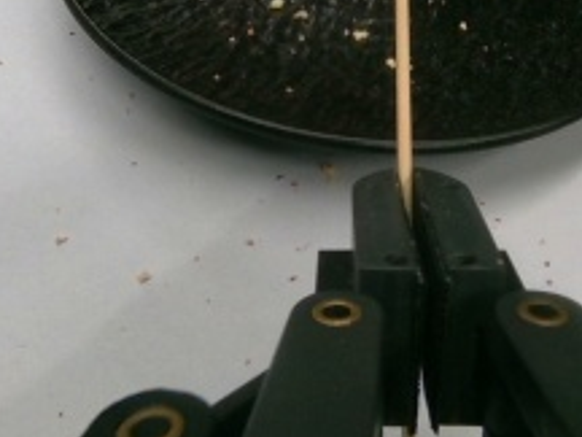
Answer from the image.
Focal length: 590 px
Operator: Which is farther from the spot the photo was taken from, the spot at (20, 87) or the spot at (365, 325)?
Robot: The spot at (20, 87), it's more distant.
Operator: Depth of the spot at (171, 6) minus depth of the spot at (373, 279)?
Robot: About 10.1 centimeters further away.
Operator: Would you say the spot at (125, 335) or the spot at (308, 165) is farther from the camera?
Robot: The spot at (308, 165) is more distant.
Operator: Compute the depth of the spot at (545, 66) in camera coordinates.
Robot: It's about 16.9 centimeters away.
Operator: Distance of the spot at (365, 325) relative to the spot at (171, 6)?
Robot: It comes to 14.0 centimeters.
